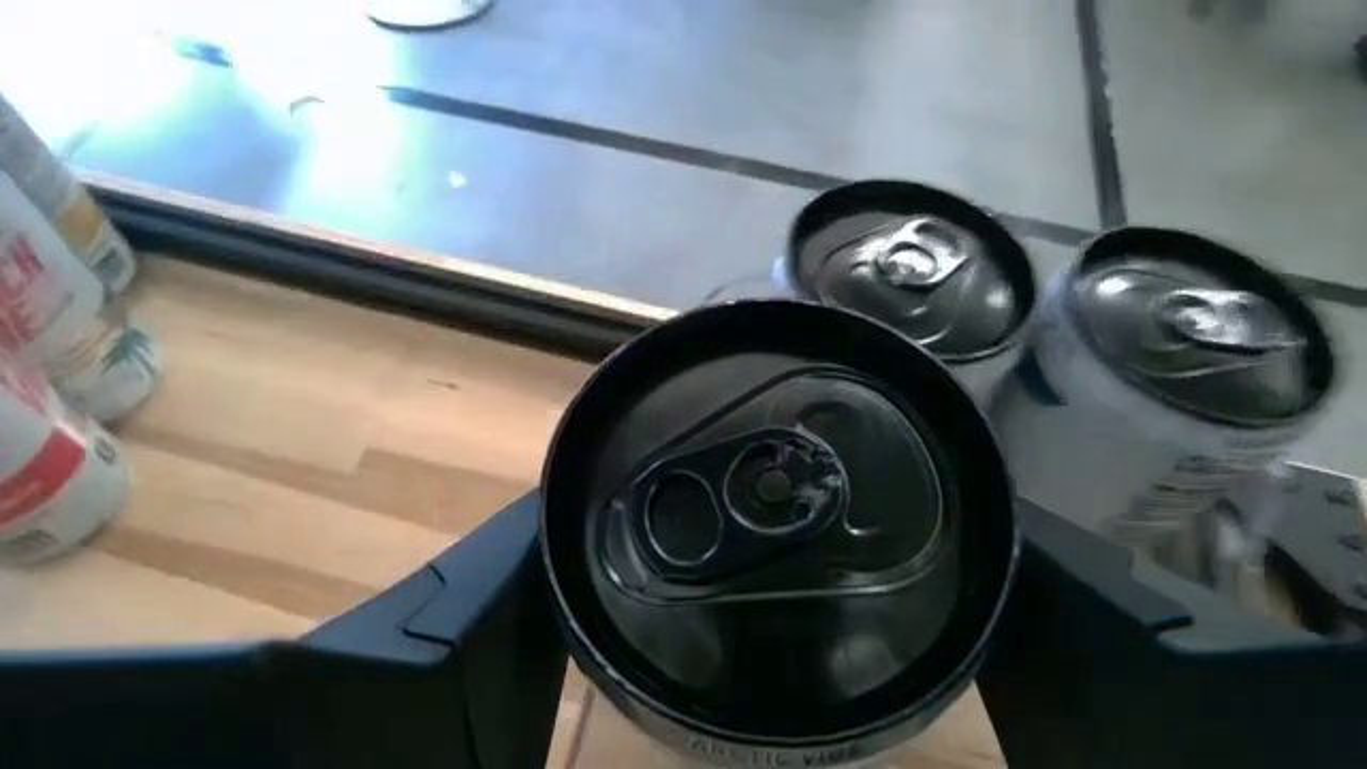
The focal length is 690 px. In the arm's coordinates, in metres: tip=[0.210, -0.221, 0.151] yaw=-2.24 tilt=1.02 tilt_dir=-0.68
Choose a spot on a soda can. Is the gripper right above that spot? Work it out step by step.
Soda can: at (774, 520)
Spot straight below the gripper: (763, 501)
Error right in the image ≈ -0.002 m
Error up in the image ≈ -0.015 m
Image right, in the arm's axes = (cos(yaw), sin(yaw)) = (cos(-2.24), sin(-2.24)) = (-0.620, -0.784)
Image up, in the arm's axes = (-sin(yaw), cos(yaw)) = (0.784, -0.620)
Move = error right × image right + error up × image up = -0.002 × (-0.620, -0.784) + (-0.015) × (0.784, -0.620) = (-0.011, 0.011) m
Target = tip + move = (0.210, -0.221) + (-0.011, 0.011) = (0.199, -0.210) m
Distance to move = √((-0.011)² + 0.011²) = 0.016 m
Lined up (within 0.02 m)? 0.016 < 0.02, so yes
